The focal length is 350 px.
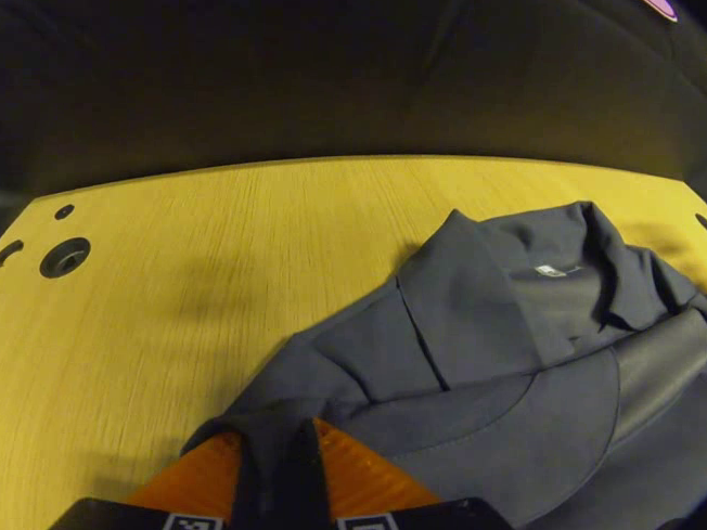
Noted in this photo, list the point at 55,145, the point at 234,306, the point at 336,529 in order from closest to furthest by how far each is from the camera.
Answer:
1. the point at 336,529
2. the point at 234,306
3. the point at 55,145

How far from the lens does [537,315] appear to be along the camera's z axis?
19.7cm

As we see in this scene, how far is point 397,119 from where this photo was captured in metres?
0.298

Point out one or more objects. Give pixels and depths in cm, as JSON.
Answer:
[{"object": "grey collared garment", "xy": [511, 354], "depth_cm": 17.9}, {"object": "wooden table", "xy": [110, 333], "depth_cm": 17.5}]

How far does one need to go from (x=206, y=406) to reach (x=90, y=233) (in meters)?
0.218

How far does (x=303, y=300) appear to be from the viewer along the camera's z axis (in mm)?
209

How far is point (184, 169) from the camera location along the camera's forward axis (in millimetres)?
312

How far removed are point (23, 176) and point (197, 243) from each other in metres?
0.262

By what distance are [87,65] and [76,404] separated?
283 mm

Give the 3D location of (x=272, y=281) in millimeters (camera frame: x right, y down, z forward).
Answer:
(-52, 12, 218)

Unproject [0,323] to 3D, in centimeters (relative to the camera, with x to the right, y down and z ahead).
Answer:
(-26.8, 5.1, 16.0)

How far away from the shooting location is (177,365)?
167mm

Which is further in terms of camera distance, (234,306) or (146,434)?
(234,306)

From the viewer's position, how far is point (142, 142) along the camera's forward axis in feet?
0.864

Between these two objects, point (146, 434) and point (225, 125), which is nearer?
point (146, 434)

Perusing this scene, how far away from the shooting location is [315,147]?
0.321 meters

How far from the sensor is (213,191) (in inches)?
11.47

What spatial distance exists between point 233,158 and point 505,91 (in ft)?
0.911
